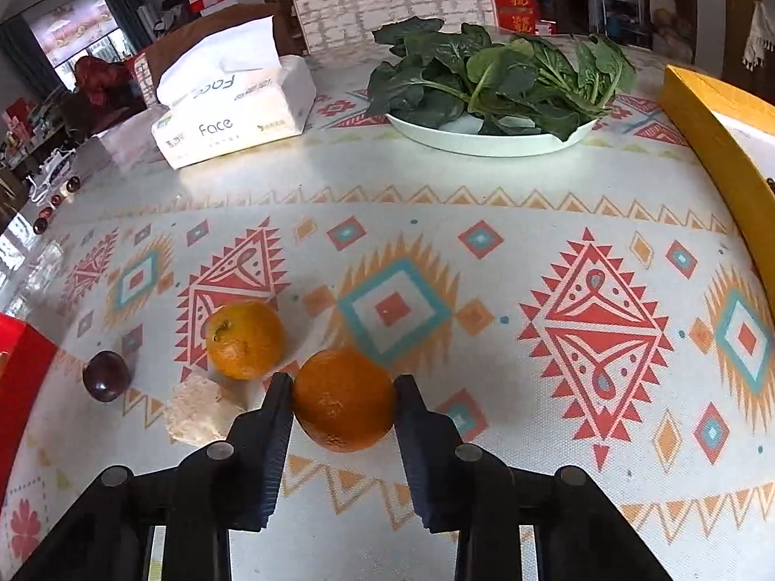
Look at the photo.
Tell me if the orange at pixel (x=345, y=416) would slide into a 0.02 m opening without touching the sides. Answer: nope
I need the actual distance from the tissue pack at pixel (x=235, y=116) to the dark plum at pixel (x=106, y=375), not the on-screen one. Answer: 0.218 m
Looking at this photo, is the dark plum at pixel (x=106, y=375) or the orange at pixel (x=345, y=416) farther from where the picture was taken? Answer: the dark plum
